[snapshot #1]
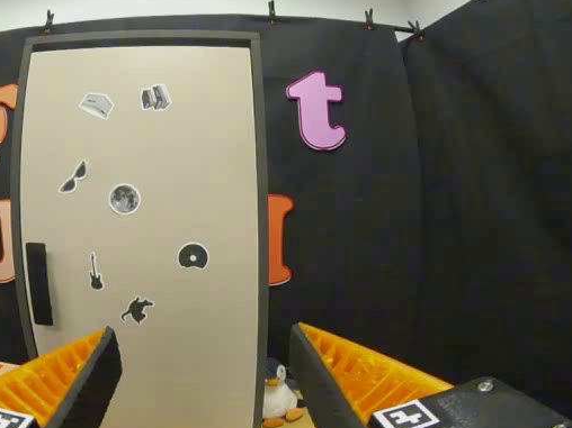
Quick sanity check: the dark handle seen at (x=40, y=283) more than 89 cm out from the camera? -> nope
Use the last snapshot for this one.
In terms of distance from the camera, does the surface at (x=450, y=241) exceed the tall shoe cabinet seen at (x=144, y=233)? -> yep
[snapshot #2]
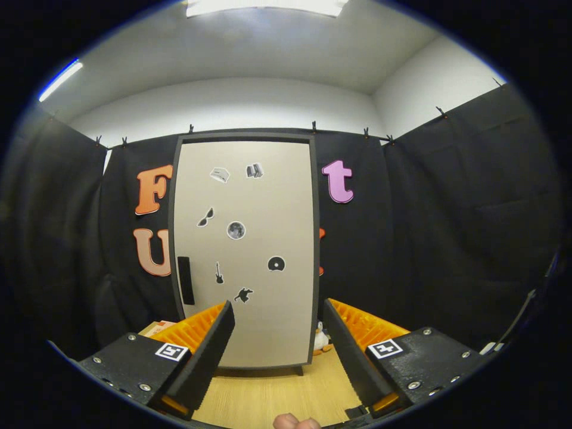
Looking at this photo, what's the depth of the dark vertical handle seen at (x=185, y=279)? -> around 36.8 cm
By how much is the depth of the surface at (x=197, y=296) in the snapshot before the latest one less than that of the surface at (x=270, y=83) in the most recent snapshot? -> 92.0 cm
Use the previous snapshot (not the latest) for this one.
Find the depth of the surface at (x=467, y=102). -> around 99.3 cm
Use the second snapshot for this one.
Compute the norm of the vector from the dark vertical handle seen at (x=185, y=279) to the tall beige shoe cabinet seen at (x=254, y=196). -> around 26.6 cm
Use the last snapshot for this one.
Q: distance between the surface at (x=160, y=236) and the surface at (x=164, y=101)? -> around 149.0 cm
